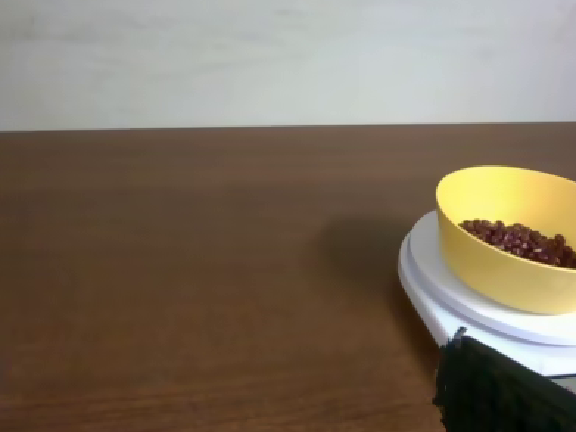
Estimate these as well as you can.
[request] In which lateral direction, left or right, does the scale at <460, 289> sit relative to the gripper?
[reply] I'm going with right.
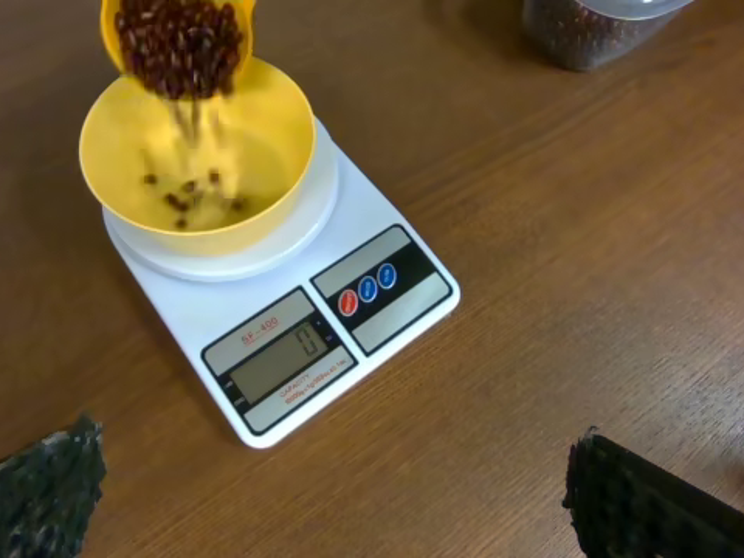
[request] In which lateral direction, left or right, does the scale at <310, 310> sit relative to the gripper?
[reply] I'm going with left.
